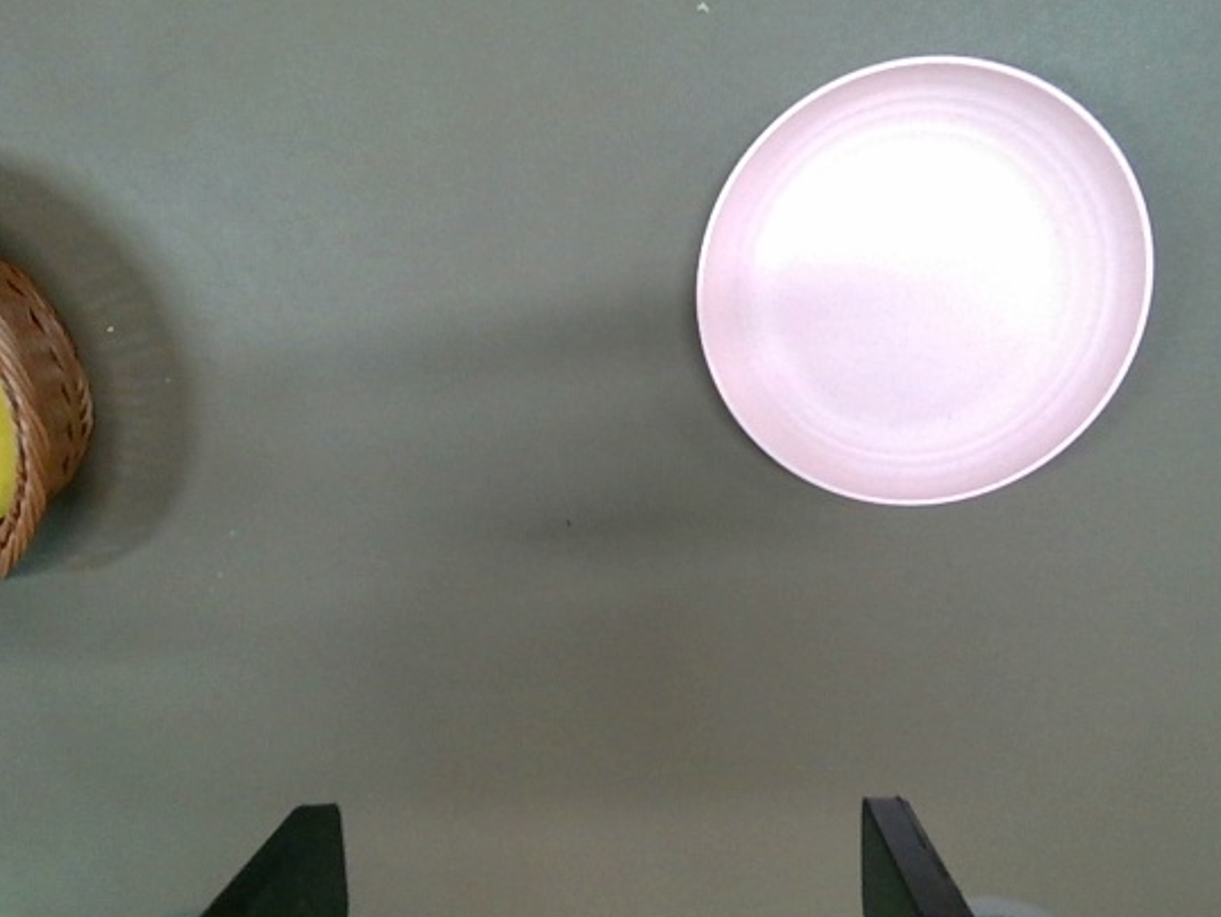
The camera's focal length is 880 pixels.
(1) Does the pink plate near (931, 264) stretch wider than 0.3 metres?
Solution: no
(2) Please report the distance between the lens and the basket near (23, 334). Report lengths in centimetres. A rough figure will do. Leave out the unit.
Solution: 47
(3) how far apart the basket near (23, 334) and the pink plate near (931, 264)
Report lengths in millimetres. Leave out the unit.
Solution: 474
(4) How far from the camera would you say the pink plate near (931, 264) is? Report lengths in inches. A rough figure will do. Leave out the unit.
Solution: 16
